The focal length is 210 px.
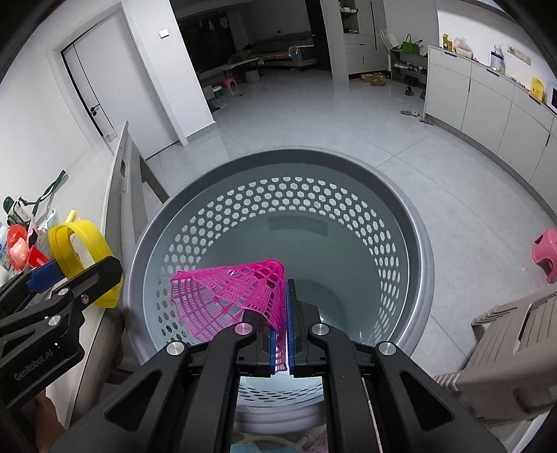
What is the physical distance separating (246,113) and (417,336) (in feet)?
8.674

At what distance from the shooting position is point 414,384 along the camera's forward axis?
0.048 m

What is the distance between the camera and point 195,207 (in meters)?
0.240

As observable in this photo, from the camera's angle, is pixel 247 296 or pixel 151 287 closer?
pixel 247 296

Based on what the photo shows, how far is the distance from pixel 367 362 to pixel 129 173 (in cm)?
67.8

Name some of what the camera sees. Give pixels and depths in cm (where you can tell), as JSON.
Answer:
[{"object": "yellow ring", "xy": [80, 240]}, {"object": "basket", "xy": [411, 223], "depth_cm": 13.7}, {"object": "pink plastic mesh", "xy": [223, 296]}, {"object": "beige stool", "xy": [515, 342]}]

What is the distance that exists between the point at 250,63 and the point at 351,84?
265.2 cm

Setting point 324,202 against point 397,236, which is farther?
point 324,202

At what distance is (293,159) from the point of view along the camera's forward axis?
9.08 inches

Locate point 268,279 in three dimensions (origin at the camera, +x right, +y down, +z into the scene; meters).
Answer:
(-0.006, 0.024, 0.119)

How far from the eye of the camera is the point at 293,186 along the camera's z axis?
0.848 feet

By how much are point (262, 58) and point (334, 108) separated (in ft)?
10.418

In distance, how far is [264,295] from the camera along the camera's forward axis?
0.352ft

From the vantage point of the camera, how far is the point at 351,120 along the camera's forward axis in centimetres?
169.3

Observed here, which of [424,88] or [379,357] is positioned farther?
[424,88]

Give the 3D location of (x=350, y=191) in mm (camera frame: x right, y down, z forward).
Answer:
(75, -49, 213)

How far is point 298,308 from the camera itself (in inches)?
3.75

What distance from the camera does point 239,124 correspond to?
204.6cm
